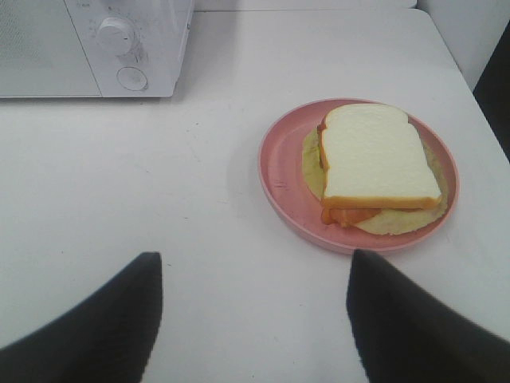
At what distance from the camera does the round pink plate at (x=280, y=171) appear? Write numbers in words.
forty-five centimetres
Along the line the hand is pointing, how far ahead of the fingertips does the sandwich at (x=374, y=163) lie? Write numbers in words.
twenty-seven centimetres
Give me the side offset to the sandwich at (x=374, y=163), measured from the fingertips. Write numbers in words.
right twelve centimetres
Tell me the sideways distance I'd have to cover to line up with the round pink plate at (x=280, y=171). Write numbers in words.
right four centimetres
